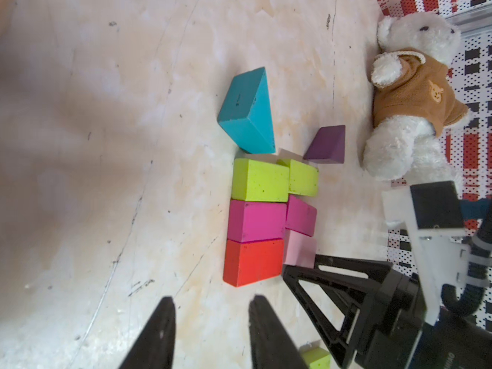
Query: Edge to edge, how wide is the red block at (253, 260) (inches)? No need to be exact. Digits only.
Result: 1
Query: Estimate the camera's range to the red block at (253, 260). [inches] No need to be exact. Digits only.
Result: 7
